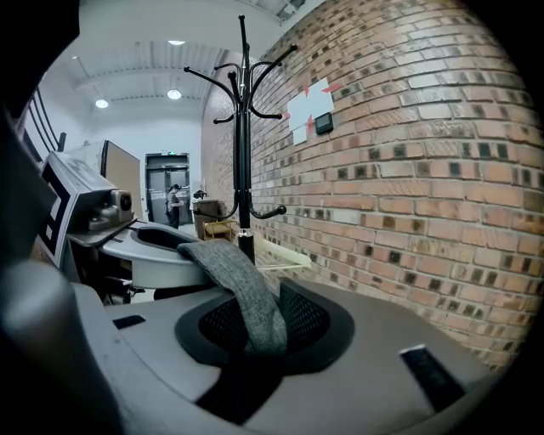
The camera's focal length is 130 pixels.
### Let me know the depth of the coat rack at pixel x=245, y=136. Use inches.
12.8 inches

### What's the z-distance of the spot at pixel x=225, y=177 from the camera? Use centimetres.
179.0 centimetres

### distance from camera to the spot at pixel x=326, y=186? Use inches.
21.5 inches

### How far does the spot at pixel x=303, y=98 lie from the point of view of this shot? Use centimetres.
54.2 centimetres

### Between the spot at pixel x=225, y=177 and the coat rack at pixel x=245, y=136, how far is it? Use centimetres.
161.2 centimetres

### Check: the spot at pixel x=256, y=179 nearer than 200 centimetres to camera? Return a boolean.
True

